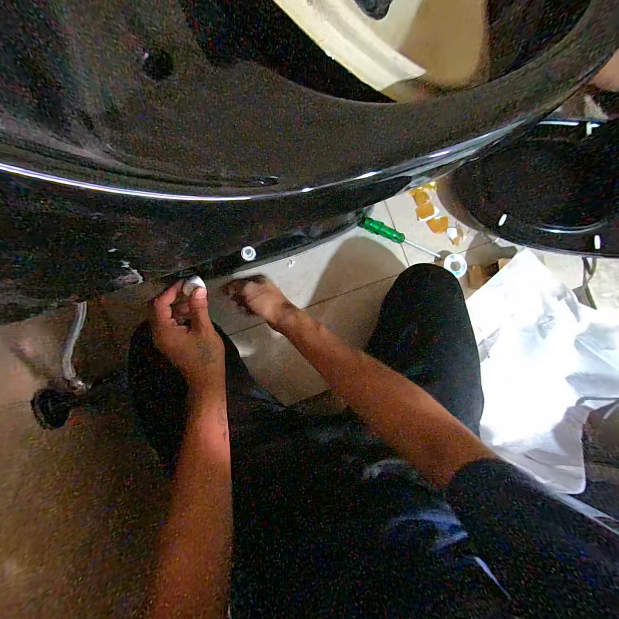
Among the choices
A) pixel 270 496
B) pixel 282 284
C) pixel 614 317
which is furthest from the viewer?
pixel 614 317

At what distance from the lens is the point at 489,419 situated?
70.9 cm

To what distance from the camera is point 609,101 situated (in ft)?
2.109

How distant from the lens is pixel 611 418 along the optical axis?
65.4 cm

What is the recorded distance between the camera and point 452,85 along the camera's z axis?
1.007 ft

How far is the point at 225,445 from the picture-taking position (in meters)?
0.343

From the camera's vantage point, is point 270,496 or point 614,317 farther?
point 614,317

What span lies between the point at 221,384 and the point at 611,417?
87.1 centimetres

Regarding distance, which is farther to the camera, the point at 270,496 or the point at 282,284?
the point at 282,284

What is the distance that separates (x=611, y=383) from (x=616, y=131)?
54.9 cm

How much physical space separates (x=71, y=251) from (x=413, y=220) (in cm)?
59.5

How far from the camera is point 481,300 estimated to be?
1.988 ft

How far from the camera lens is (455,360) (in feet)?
1.472

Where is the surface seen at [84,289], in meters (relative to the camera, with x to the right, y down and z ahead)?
(-0.255, -0.023, 0.323)

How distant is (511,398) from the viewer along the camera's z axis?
722mm

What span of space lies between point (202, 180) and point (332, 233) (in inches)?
11.59

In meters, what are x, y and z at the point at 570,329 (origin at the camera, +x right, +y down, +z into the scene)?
(0.572, 0.044, 0.625)

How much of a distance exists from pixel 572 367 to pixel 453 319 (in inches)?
18.47

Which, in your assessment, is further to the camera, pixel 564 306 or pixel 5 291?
pixel 564 306

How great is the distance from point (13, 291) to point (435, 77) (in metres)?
0.473

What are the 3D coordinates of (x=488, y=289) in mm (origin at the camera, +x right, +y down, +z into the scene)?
(374, -42, 597)

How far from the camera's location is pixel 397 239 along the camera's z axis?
1.950 feet

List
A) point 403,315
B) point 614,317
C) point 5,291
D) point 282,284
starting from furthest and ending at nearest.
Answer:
point 614,317 → point 282,284 → point 403,315 → point 5,291
